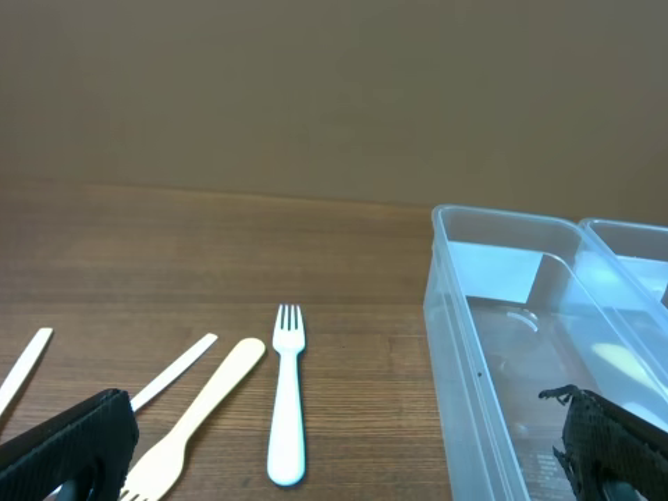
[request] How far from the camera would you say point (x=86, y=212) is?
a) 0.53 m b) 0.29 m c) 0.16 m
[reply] a
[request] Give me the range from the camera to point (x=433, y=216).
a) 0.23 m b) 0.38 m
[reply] b
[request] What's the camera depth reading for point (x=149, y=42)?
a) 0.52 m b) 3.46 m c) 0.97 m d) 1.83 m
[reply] a
